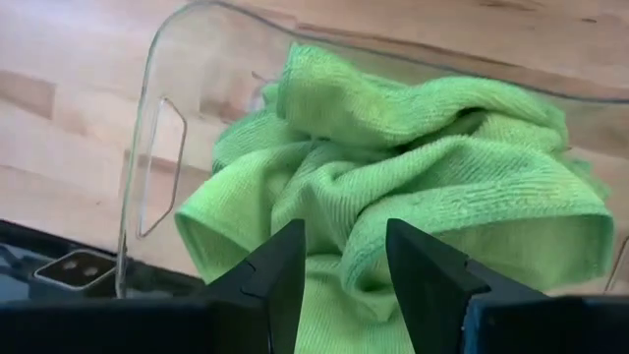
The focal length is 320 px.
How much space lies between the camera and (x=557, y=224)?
12.9 cm

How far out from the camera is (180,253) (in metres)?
0.27

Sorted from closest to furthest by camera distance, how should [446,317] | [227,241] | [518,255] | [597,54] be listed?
[446,317], [518,255], [227,241], [597,54]

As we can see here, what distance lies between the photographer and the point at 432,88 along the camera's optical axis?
0.14m

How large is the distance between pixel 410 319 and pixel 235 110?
210mm

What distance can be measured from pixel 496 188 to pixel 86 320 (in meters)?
0.12

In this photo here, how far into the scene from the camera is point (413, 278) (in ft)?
0.27

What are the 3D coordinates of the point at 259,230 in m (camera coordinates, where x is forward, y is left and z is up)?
(0.167, 0.031, -0.027)

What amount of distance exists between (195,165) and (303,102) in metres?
0.15

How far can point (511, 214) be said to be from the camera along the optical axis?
4.48 inches

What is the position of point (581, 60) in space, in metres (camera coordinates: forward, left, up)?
(0.218, -0.181, 0.081)

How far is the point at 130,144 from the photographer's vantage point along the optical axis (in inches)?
10.49

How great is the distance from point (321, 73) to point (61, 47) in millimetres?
256

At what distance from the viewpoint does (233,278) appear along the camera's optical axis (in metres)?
0.07

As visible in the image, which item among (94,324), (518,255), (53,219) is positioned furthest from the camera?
(53,219)

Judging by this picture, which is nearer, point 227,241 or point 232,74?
point 227,241

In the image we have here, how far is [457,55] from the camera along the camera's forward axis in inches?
8.93

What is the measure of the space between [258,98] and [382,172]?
147mm

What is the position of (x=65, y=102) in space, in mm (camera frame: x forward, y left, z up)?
(269, 216, 64)

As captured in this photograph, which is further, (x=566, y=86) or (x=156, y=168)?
(x=156, y=168)

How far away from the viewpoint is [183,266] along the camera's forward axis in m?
0.28

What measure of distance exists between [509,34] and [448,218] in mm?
177

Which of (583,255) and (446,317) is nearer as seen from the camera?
(446,317)
